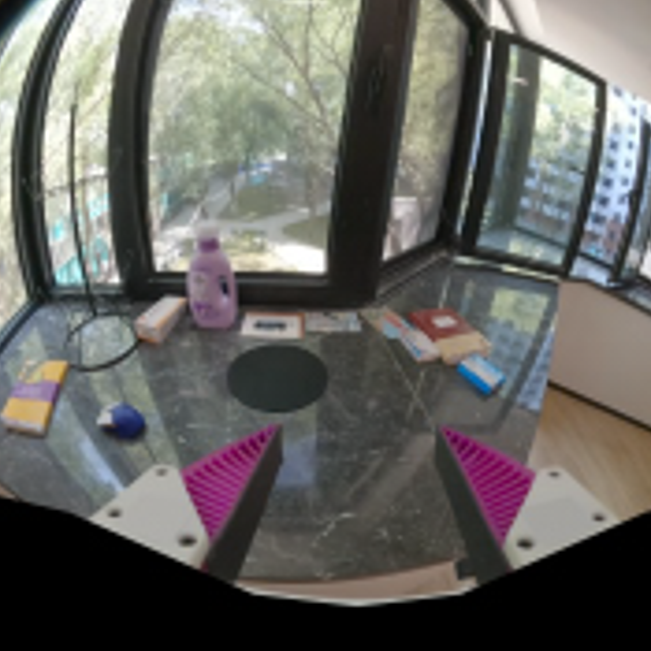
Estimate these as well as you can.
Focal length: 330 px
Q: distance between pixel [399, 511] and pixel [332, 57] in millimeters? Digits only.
951
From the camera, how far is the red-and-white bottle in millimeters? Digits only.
Not in the image.
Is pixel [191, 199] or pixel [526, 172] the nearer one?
pixel [191, 199]
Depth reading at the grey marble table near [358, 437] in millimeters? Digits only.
572
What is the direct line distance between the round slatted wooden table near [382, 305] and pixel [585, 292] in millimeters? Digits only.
Round slatted wooden table not found.
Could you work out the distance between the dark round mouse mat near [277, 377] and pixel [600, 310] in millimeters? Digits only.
2028
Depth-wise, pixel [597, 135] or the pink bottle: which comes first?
pink bottle
